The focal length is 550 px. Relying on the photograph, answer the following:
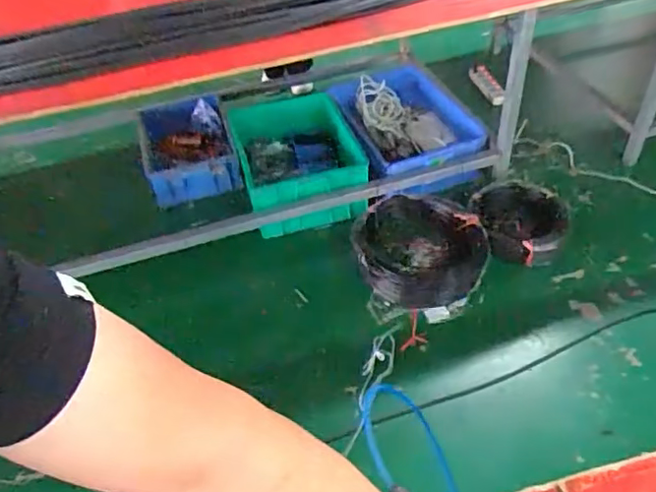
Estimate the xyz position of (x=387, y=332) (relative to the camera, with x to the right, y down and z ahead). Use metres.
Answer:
(0.171, 0.250, 1.606)

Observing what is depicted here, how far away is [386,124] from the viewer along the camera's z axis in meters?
2.297

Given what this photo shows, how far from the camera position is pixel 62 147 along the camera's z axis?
1.974 meters

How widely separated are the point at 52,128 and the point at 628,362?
211.7cm

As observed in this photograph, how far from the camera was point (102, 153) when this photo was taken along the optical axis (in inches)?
78.89

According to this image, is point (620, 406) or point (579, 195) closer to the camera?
point (620, 406)

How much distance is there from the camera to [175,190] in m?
2.037

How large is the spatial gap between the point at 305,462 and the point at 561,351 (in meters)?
1.307

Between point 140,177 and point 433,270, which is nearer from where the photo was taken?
point 433,270

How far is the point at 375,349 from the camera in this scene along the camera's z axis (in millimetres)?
1565

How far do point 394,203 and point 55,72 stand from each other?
106.9 centimetres

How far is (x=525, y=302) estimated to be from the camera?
1.628m

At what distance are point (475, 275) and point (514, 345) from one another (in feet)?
0.845

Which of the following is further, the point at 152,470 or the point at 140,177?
the point at 140,177

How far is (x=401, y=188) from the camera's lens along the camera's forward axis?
6.211ft

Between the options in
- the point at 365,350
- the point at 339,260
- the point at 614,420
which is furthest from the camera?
the point at 339,260

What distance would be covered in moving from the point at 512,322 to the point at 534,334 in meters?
0.067

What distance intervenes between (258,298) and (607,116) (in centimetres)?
146.9

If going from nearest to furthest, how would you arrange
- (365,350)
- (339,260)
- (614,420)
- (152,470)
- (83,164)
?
1. (152,470)
2. (614,420)
3. (365,350)
4. (339,260)
5. (83,164)

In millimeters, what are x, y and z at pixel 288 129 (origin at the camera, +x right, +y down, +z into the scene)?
(-153, -453, 2152)

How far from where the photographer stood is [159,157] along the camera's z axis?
2075 mm

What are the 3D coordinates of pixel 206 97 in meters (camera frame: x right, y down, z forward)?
(-0.492, -0.597, 2.234)

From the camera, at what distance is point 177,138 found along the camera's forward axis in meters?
2.215
